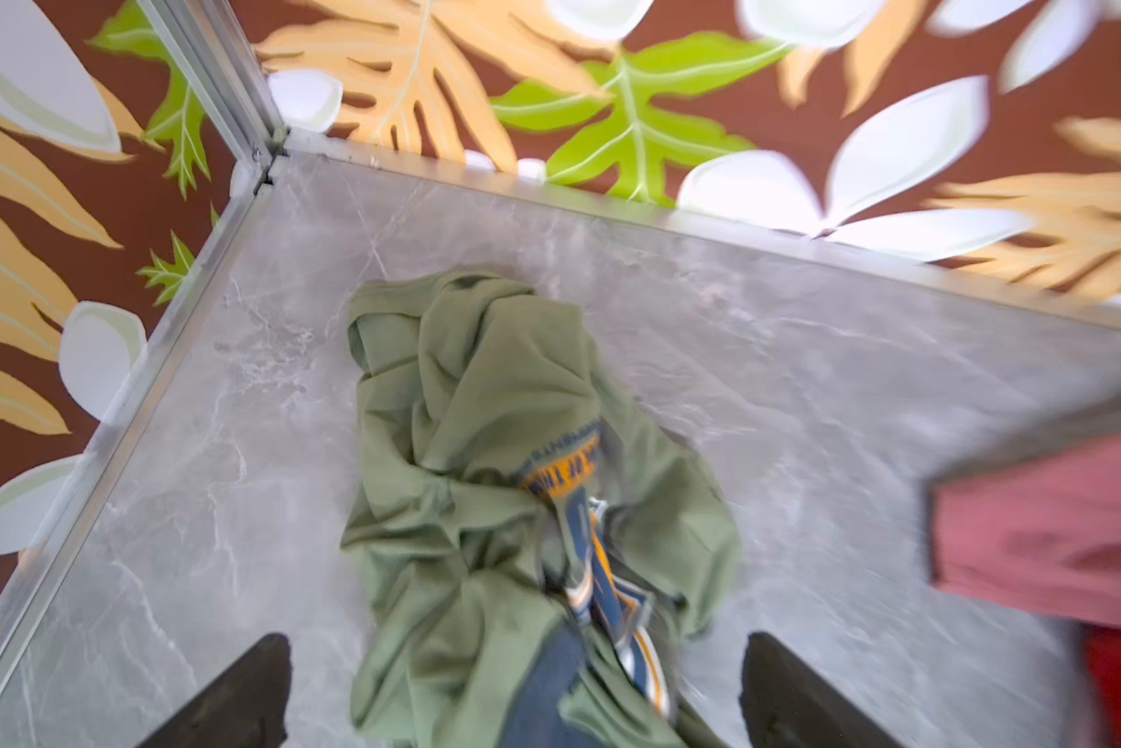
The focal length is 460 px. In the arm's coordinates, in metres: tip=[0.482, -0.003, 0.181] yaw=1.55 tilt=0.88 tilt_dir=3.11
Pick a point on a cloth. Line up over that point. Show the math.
Cloth: pixel (492, 406)
Spot straight below the gripper: (510, 645)
Error right in the image ≈ -0.008 m
Error up in the image ≈ 0.093 m
Image right, in the arm's axes = (cos(yaw), sin(yaw)) = (cos(1.55), sin(1.55)) = (0.021, 1.000)
Image up, in the arm's axes = (-sin(yaw), cos(yaw)) = (-1.000, 0.021)
Move = error right · image right + error up · image up = -0.008 · (0.021, 1.000) + 0.093 · (-1.000, 0.021) = (-0.093, -0.006) m
New position = tip + move = (0.482, -0.003) + (-0.093, -0.006) = (0.389, -0.009) m
Length of the move = √((-0.093)² + (-0.006)²) = 0.093 m
Lined up before moving (within 0.02 m)? 0.093 ≥ 0.02, so no
